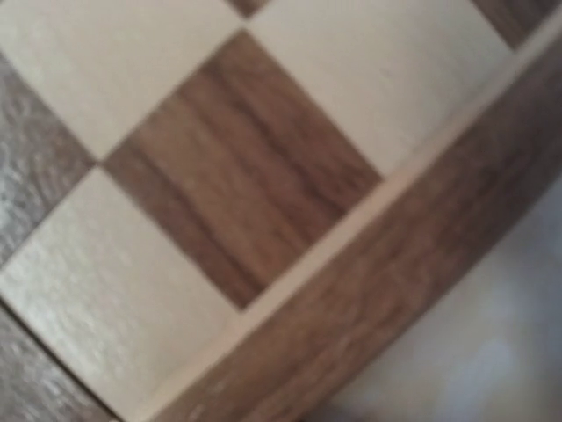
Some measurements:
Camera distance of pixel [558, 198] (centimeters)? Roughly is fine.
approximately 9cm
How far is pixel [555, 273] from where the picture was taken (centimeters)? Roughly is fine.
approximately 9cm
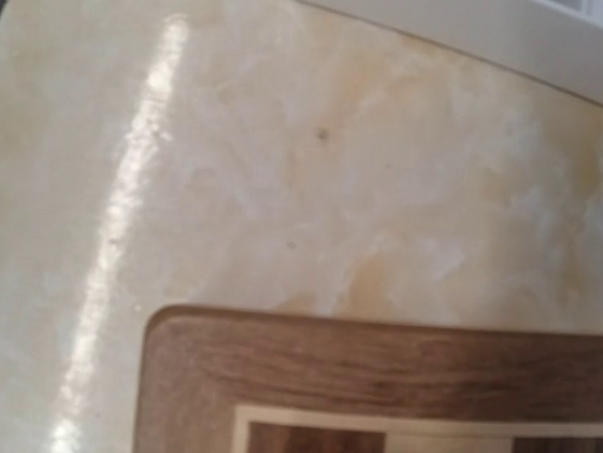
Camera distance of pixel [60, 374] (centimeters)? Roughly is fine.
approximately 14cm
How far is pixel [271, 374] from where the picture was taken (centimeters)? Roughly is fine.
approximately 12cm
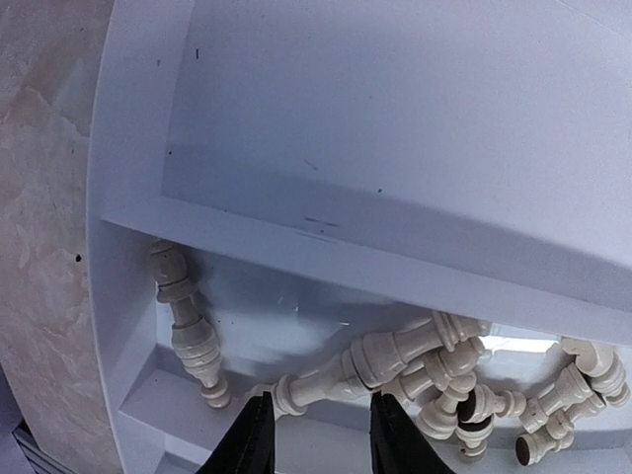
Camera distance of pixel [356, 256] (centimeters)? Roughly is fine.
approximately 10cm
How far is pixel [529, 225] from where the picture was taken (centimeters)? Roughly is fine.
approximately 10cm
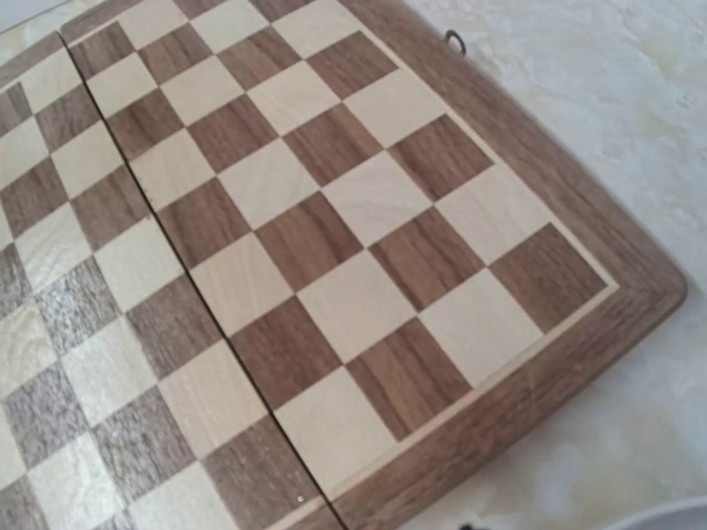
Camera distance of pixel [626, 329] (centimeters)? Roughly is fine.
approximately 18cm
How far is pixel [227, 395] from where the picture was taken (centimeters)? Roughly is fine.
approximately 18cm
